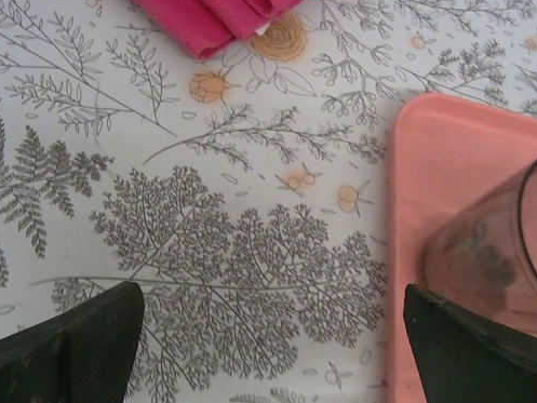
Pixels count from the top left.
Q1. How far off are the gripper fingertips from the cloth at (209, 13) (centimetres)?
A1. About 15.1 cm

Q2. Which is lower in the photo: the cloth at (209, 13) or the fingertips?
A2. The fingertips

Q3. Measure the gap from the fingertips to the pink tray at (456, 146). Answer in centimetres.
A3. About 16.6 cm

